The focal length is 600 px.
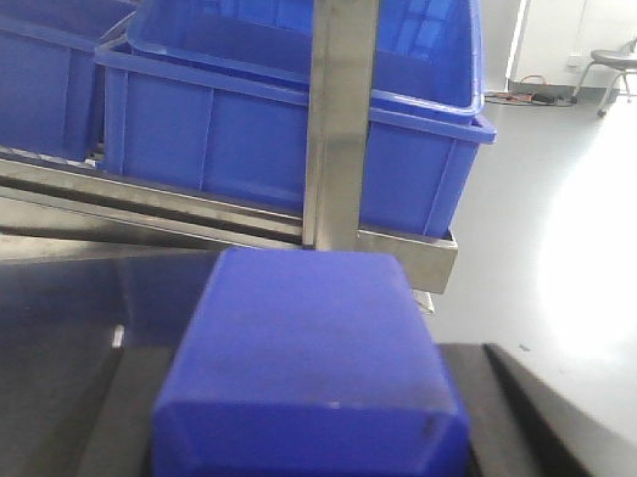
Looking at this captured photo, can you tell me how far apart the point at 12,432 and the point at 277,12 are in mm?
727

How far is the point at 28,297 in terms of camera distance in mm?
587

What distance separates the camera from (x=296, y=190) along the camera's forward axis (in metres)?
0.750

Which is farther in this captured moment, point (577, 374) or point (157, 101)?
point (577, 374)

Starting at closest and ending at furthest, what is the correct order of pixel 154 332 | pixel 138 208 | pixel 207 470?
pixel 207 470
pixel 154 332
pixel 138 208

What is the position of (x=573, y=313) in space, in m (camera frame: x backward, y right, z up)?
(-1.836, 0.753, -0.221)

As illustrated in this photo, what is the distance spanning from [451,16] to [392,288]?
986mm

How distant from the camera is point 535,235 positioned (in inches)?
90.91

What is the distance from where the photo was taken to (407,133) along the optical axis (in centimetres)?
72.5

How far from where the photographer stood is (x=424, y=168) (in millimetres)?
747

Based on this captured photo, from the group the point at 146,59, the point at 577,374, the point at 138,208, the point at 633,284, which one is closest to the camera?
the point at 146,59

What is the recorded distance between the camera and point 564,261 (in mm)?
2136

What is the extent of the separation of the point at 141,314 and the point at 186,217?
0.602ft

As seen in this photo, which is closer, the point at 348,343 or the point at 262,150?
the point at 348,343

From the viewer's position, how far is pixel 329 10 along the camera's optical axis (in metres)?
0.612

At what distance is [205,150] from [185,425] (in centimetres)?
65.9

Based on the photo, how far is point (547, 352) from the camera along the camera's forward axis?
1.657m

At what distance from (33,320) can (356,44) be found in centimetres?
41.2

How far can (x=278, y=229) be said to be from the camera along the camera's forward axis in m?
0.737

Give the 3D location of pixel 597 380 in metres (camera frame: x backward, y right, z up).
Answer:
(-1.564, 0.699, -0.356)

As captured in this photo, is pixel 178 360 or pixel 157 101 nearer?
pixel 178 360

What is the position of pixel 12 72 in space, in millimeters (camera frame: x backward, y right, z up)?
(-728, -372, 203)

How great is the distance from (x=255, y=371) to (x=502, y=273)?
80.75 inches
